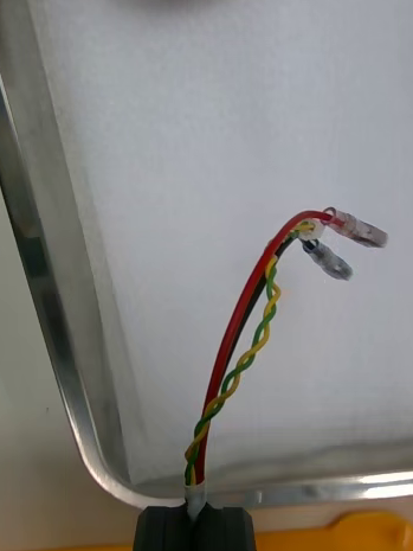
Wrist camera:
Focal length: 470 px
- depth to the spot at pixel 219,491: 20.9 cm.
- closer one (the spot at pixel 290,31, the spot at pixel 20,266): The spot at pixel 290,31.
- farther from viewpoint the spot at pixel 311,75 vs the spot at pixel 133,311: The spot at pixel 133,311.
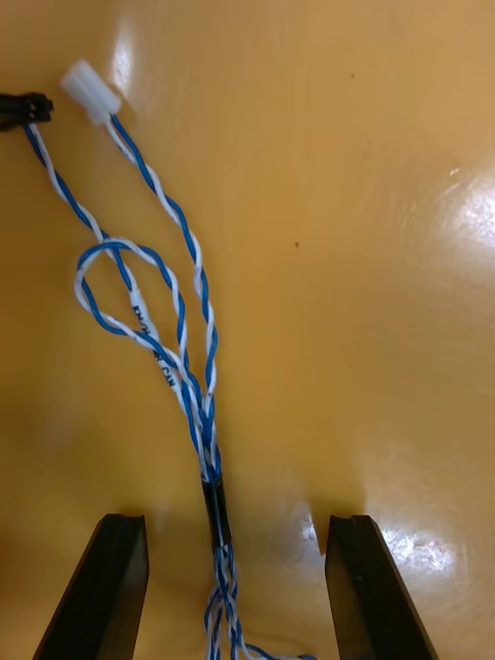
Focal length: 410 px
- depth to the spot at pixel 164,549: 10.6 cm.
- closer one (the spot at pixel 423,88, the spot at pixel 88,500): The spot at pixel 423,88.
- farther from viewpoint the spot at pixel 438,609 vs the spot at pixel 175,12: The spot at pixel 438,609.
